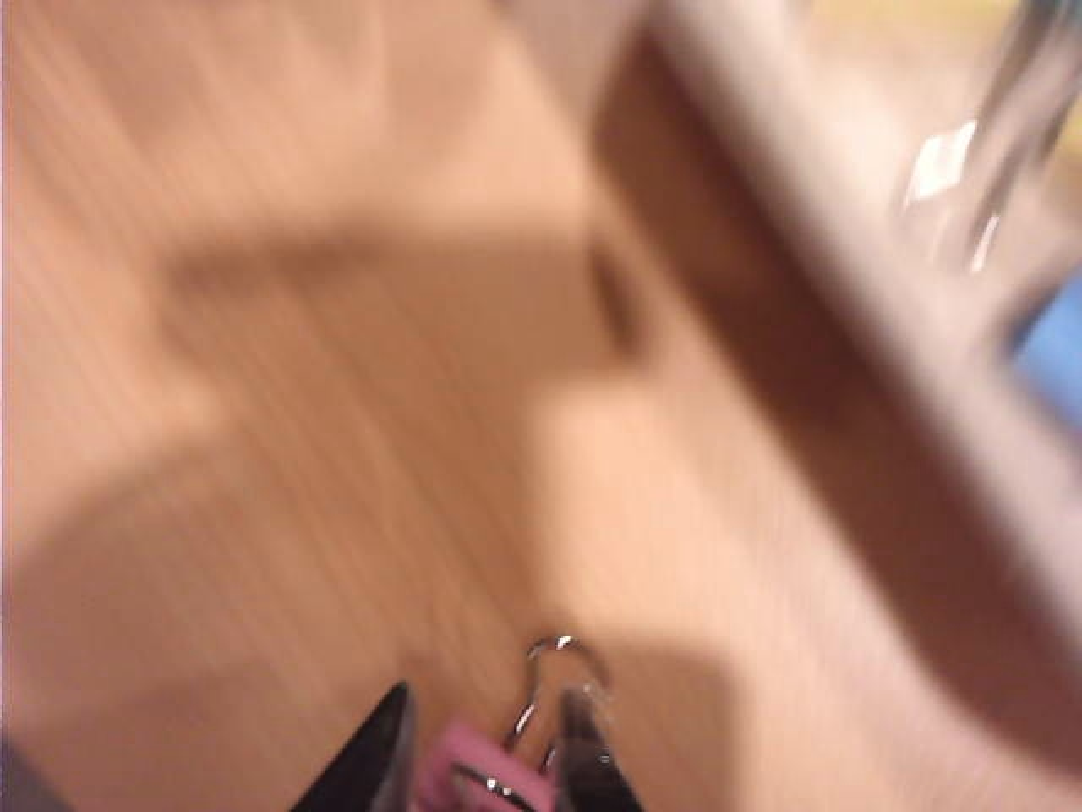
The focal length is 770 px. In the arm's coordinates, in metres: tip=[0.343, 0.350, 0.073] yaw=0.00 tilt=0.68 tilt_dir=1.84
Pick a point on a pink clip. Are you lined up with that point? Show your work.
Pink clip: pixel (465, 785)
Going straight down, the gripper lands at: (535, 653)
Error right in the image: about -0.011 m
Error up in the image: about -0.021 m
Image right, in the arm's axes = (cos(yaw), sin(yaw)) = (cos(0.00), sin(0.00)) = (1.000, 0.000)
Image up, in the arm's axes = (-sin(yaw), cos(yaw)) = (0.000, 1.000)
Move = error right * image right + error up * image up = -0.011 * (1.000, 0.000) + (-0.021) * (0.000, 1.000) = (-0.011, -0.021) m
New position = tip + move = (0.343, 0.350) + (-0.011, -0.021) = (0.332, 0.329) m
Distance to move = sqrt((-0.011)^2 + (-0.021)^2) = 0.024 m
Lined up (within 0.02 m)? 0.024 >= 0.02, so no
